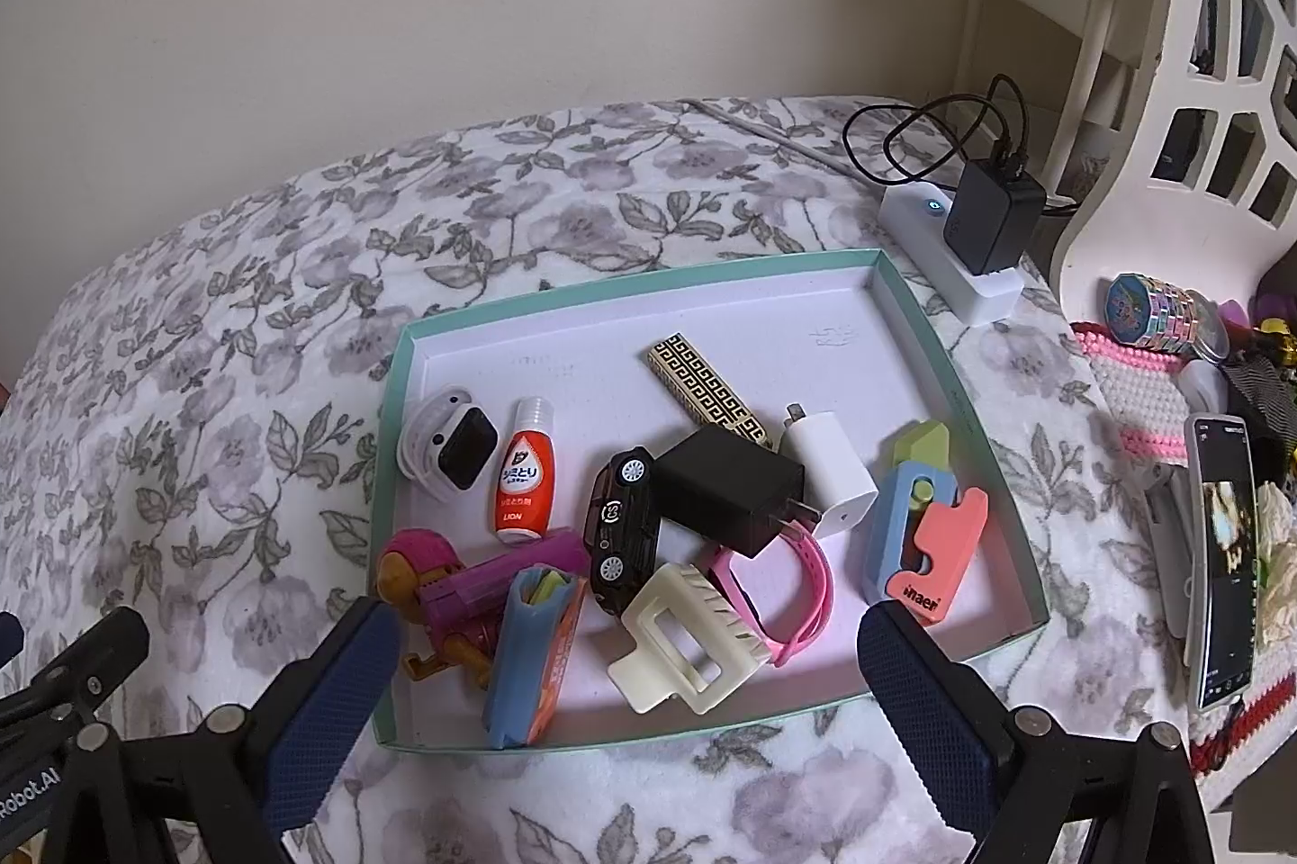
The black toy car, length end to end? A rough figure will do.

~7 cm

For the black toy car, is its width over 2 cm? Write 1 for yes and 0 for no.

1

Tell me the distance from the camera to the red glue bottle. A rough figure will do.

~25 cm

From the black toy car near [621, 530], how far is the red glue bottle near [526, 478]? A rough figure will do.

~6 cm

